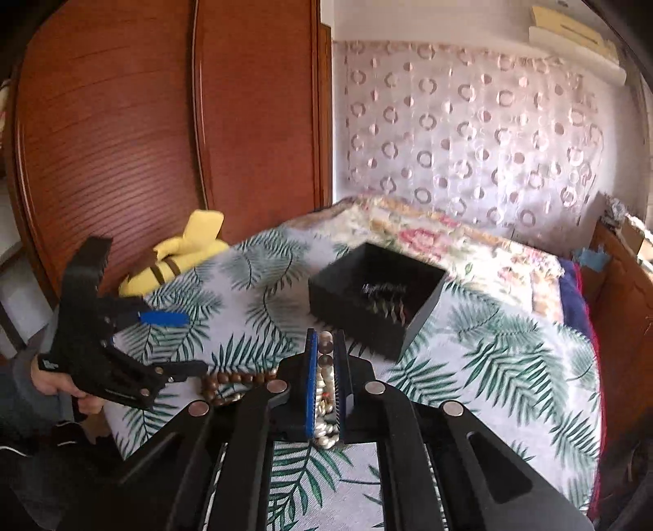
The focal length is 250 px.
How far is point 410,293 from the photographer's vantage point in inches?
12.90

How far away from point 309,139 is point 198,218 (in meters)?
0.887

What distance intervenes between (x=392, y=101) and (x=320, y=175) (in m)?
1.083

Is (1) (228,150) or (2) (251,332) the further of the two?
(1) (228,150)

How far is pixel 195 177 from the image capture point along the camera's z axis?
828 mm

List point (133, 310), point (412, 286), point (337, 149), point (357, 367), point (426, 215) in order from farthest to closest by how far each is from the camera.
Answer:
1. point (337, 149)
2. point (426, 215)
3. point (412, 286)
4. point (133, 310)
5. point (357, 367)

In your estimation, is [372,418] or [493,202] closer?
[372,418]

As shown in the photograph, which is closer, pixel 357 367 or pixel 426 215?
pixel 357 367

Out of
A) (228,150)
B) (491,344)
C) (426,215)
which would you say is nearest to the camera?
(491,344)

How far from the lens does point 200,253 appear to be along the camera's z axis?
2.201 ft

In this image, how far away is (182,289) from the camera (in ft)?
1.223

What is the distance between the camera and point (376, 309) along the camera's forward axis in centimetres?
30.7

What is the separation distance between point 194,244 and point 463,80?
207.7 cm

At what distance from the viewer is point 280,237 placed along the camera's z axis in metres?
0.517

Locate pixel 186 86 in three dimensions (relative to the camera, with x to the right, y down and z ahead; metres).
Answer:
(-0.511, -0.694, 0.620)

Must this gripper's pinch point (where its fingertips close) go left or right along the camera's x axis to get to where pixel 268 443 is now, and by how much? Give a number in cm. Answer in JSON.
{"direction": "left", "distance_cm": 1.7}

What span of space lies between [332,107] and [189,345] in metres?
2.383

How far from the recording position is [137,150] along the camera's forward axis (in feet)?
1.946

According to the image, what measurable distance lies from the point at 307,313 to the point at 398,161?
79.80 inches

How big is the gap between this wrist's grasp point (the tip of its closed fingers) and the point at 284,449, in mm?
128

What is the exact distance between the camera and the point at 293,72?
940 mm

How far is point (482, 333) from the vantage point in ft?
0.902

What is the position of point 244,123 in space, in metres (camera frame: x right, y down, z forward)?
(-0.340, -0.643, 0.880)

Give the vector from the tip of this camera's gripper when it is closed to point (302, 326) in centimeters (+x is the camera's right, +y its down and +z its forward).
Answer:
(-2.9, 2.6, 17.5)

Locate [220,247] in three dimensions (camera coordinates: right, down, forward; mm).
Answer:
(-321, -87, 718)

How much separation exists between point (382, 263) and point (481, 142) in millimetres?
1848

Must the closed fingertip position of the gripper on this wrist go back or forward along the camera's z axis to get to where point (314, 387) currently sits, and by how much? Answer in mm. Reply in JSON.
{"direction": "back", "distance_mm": 47}
